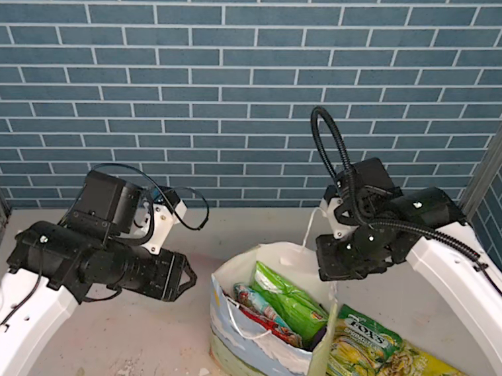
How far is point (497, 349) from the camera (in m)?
0.491
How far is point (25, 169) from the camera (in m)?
1.169
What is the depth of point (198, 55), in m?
0.949
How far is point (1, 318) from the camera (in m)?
0.452
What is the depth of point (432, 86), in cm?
101.1
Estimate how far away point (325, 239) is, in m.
0.721
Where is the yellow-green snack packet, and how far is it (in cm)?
(409, 375), 91.3 cm
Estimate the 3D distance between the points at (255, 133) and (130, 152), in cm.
29.4
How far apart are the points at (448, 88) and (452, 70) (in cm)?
4.2
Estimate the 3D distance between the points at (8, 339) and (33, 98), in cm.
73.2
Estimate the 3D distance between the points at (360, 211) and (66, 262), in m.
0.352
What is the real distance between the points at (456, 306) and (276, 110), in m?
0.651
